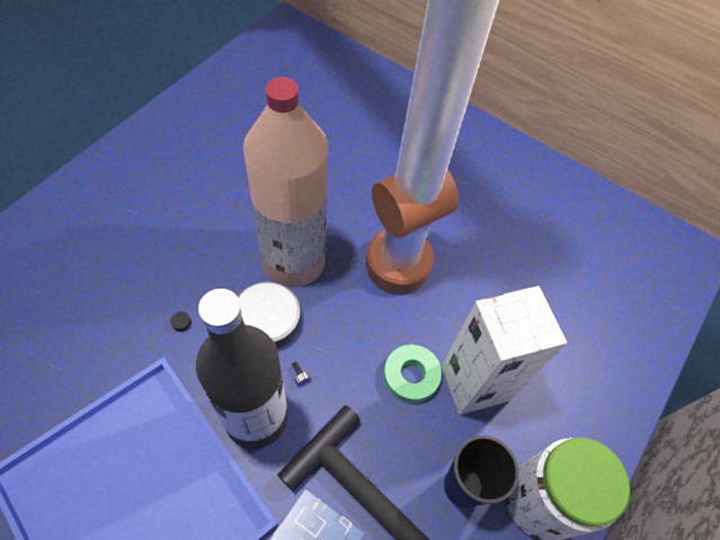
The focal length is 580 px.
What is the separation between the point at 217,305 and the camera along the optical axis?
0.435 m

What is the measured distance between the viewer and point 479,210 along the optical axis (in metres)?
0.869

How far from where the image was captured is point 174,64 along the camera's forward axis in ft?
7.554

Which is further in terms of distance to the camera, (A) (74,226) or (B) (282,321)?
(A) (74,226)

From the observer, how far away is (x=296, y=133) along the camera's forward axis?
56.2 centimetres

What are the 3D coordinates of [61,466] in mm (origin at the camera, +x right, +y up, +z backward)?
(-336, -221, -651)

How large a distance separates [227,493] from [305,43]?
29.84 inches

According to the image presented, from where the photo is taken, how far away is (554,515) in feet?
1.816

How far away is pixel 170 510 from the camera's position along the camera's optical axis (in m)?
0.635

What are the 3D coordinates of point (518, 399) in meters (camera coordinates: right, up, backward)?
(0.199, -0.163, -0.727)

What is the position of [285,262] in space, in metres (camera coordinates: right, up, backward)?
(-0.094, 0.009, -0.728)

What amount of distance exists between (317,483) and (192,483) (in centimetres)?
14.0

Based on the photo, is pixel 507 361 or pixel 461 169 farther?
pixel 461 169

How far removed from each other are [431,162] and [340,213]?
29.0 centimetres

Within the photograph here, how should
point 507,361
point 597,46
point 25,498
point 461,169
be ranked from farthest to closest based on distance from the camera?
1. point 461,169
2. point 597,46
3. point 25,498
4. point 507,361

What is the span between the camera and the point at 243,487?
0.652 metres

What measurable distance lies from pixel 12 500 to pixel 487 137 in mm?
813

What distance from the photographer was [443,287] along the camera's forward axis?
80.0 centimetres

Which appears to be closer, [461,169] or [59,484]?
[59,484]

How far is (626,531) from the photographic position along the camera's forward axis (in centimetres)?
112.6

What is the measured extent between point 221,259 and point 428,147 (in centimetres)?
36.6

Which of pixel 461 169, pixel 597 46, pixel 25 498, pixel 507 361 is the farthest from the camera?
pixel 461 169

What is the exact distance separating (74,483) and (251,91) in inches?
25.04
